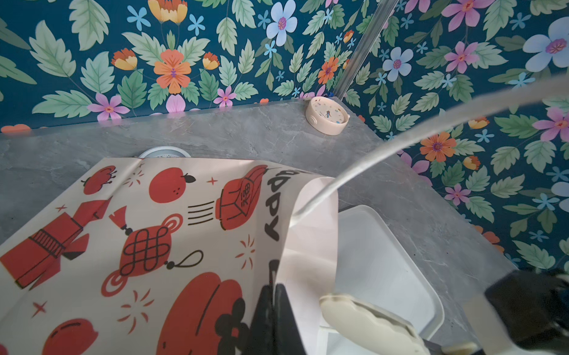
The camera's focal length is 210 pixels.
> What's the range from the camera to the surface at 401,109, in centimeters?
68.2
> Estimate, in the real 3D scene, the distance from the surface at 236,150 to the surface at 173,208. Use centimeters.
25.6
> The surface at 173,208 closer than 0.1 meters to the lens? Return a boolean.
false
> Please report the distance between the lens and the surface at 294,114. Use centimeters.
60.0
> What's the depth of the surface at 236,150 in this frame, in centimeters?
43.8
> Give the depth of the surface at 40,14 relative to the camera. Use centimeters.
25.9
